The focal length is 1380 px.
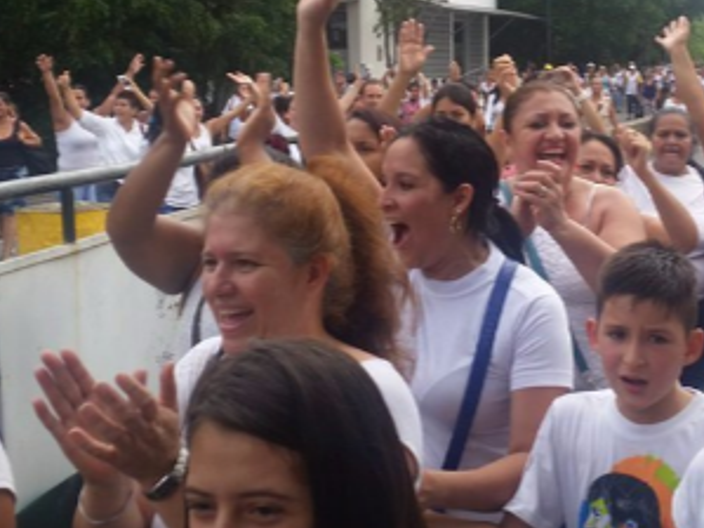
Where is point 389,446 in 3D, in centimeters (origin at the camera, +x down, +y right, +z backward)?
(26, 5, -195)

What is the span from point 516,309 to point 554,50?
214 feet

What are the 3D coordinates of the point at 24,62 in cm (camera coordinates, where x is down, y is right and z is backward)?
(-445, -720, -3097)

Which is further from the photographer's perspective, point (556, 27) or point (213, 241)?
point (556, 27)

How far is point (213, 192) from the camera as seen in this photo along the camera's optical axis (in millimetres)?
2825

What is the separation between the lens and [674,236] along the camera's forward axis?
5014mm

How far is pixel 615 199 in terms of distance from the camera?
4.70 metres

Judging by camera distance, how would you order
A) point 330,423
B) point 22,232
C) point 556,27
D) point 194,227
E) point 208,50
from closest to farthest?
point 330,423 → point 194,227 → point 22,232 → point 208,50 → point 556,27

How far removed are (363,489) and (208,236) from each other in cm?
94

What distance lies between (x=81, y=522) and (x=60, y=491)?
64.8 inches

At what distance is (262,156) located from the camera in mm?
4061

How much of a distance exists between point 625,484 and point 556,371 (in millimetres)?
309

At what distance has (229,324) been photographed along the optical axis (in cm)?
269

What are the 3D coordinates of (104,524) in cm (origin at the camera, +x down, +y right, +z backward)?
(47, -45, -258)

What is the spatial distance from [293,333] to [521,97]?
2394 mm

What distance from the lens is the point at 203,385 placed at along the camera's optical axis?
198 cm

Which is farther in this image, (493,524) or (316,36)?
(316,36)

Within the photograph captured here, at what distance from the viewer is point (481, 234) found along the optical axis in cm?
341

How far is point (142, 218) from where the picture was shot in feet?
11.8

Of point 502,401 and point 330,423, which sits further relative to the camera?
point 502,401

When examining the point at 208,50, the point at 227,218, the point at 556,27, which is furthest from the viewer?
the point at 556,27

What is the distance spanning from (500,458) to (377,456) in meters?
1.29

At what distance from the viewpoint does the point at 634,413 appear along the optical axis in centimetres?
304
